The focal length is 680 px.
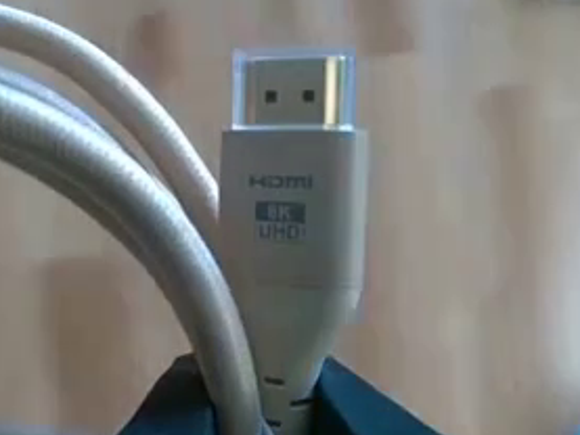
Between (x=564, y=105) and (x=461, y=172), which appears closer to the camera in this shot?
(x=461, y=172)

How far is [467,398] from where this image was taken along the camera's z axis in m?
0.400

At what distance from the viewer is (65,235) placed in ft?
1.006

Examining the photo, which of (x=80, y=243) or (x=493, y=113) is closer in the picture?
(x=80, y=243)

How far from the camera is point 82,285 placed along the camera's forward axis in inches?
12.12

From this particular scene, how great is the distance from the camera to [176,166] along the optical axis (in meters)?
0.100

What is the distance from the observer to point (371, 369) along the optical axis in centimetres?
37.4

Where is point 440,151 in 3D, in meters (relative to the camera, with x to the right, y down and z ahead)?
(0.084, -0.037, 0.407)

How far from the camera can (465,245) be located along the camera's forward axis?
0.409 meters

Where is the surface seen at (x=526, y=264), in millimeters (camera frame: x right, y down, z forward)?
(140, 29, 427)

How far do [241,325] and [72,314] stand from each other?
236 mm

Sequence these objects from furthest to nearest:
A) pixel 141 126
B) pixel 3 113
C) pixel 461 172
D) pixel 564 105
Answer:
pixel 564 105, pixel 461 172, pixel 141 126, pixel 3 113

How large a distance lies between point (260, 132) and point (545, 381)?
385mm

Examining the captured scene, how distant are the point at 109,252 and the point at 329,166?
0.799ft

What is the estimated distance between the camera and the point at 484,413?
404mm

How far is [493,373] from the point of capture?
40.9 cm

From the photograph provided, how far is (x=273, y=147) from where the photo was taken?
92 millimetres

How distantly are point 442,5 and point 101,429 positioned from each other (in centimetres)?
30.5

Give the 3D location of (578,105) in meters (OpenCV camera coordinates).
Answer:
(0.178, -0.069, 0.457)

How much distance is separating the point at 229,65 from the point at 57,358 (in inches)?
6.70

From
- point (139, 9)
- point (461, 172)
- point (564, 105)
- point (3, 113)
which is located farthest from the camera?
point (564, 105)

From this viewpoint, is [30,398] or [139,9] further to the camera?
[139,9]

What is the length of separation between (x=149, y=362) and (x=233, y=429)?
24.3cm
